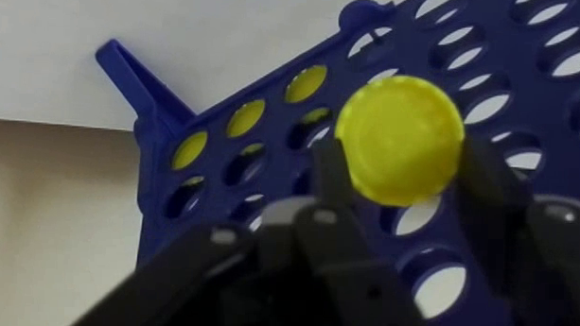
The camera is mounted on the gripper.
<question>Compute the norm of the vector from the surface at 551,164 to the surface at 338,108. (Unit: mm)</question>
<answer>94</answer>
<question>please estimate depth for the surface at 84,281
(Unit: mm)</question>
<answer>398</answer>
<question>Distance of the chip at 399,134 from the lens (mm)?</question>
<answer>169</answer>
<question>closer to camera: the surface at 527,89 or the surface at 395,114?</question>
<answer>surface at 395,114</answer>
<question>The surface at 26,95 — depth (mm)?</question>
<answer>388</answer>
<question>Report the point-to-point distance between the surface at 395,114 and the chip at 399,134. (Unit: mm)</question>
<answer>5</answer>
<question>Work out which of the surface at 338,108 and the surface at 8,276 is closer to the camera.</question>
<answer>surface at 338,108</answer>
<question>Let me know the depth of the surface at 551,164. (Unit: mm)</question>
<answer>206</answer>
